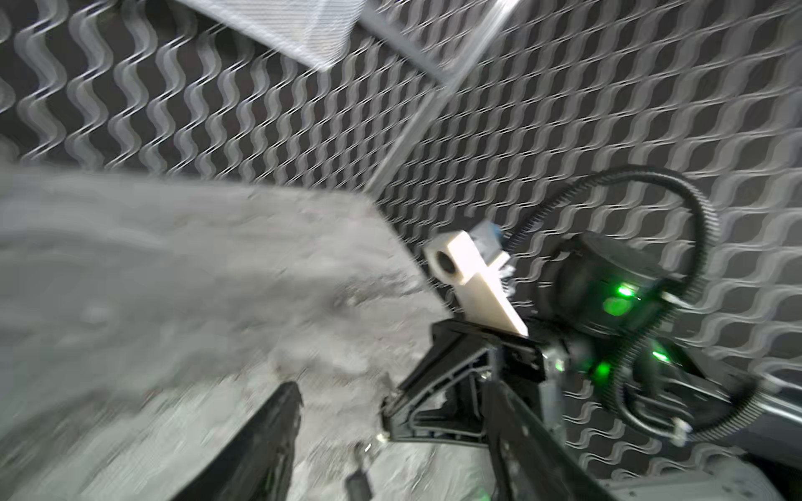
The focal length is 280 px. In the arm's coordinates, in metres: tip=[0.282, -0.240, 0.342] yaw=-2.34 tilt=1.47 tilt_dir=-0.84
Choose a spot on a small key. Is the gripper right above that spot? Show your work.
Small key: at (357, 484)
Spot straight below the gripper: below the picture
Offset right in the picture: about 0.173 m
Offset up in the picture: about 0.086 m
Picture right, in the arm's axes = (cos(yaw), sin(yaw)) = (cos(-2.34), sin(-2.34)) = (-0.696, -0.718)
Picture up, in the arm's axes = (-sin(yaw), cos(yaw)) = (0.718, -0.696)
Move = offset right * picture right + offset up * picture up = 0.173 * (-0.696, -0.718) + 0.086 * (0.718, -0.696) = (-0.059, -0.184) m
New position = tip + move = (0.282, -0.240) + (-0.059, -0.184) = (0.223, -0.424) m
Distance to move = sqrt((-0.059)^2 + (-0.184)^2) = 0.193 m
Lined up (within 0.02 m)? 0.193 >= 0.02, so no
